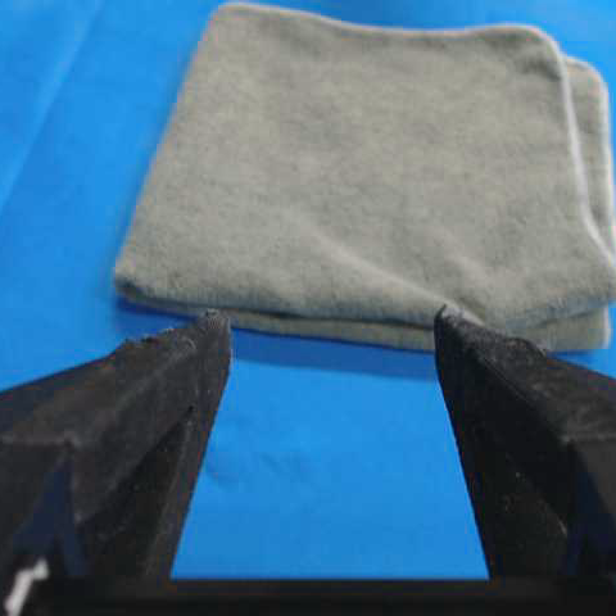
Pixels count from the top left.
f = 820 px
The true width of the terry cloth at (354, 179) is 22.9 cm.
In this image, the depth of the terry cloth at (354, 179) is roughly 43.9 cm.
